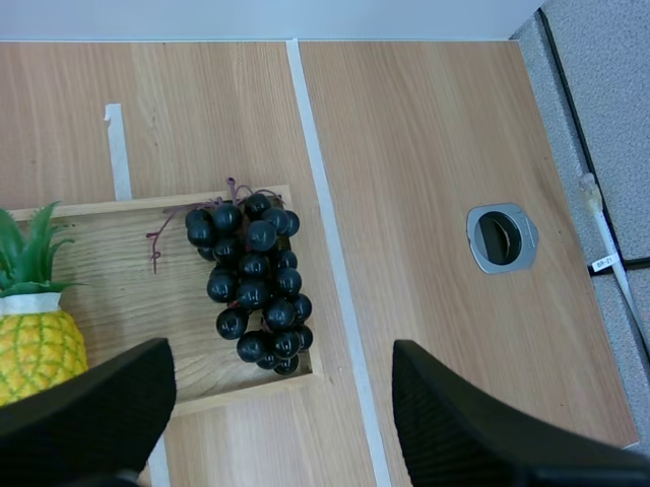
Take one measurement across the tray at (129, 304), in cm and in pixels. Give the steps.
Real span ≈ 15.9 cm
Opposite edges: (158, 198), (210, 406)
Span in the image = √((210 − 158)² + (406 − 198)²) = 214 px
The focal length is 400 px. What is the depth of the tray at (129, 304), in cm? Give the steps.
Distance = focal length × real span ÷ span in the image = 400 × 15.9 ÷ 214 = 29.7 cm
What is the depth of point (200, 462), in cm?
29.1
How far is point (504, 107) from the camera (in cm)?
42.7
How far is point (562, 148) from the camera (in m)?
0.421
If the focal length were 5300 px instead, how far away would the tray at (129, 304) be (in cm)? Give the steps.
Distance = focal length × real span ÷ span in the image = 5300 × 15.9 ÷ 214 = 393.8 cm
